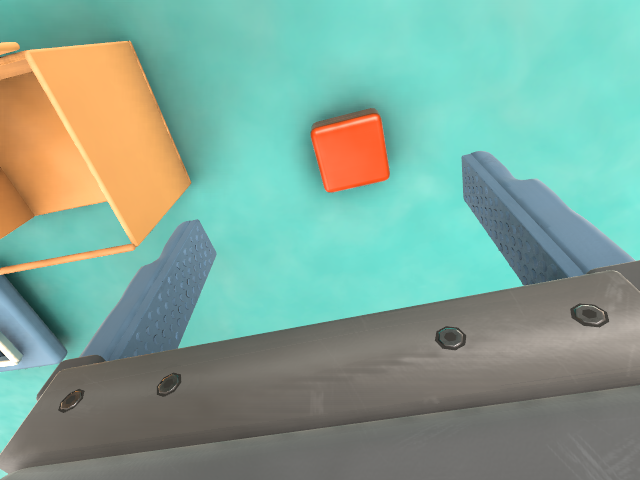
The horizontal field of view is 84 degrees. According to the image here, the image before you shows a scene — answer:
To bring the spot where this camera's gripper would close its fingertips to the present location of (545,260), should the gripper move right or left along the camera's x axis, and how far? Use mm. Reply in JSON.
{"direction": "right", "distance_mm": 51}

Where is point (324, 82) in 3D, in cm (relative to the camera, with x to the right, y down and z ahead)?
(0.3, -10.5, 23.9)

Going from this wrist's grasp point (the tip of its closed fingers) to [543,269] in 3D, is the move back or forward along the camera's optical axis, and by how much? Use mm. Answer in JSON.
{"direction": "back", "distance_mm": 65}

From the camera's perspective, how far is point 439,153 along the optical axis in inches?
10.32

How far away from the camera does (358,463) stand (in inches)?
1.78

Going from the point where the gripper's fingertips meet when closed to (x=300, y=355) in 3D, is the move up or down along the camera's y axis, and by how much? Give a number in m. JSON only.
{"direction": "down", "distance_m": 0.034}

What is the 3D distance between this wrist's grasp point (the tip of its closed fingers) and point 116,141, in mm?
130

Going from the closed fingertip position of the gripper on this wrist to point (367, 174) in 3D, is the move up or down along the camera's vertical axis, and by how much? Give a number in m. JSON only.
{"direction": "up", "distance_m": 0.032}

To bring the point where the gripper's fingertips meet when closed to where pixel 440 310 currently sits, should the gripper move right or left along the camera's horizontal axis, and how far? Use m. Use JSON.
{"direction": "right", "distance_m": 0.018}

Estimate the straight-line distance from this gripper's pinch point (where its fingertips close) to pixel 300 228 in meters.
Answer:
0.147

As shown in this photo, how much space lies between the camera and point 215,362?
0.218ft

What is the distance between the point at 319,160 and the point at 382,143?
0.142ft

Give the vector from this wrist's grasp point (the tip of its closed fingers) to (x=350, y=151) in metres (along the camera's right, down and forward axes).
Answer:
(0.017, -0.046, 0.086)

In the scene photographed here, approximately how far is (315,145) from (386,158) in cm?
4.9

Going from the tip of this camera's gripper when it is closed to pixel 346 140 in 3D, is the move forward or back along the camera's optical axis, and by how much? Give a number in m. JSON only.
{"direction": "forward", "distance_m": 0.082}

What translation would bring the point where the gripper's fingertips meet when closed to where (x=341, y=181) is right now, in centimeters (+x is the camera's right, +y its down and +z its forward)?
(1.2, -2.8, 9.7)

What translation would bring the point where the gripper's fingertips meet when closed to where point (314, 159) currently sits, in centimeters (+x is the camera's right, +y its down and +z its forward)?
(-0.8, -4.7, 11.4)

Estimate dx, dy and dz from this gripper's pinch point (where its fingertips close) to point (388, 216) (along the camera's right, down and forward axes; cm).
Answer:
(5.2, -0.6, 13.8)

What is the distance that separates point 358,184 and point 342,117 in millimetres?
46

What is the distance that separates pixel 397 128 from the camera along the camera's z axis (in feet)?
0.831
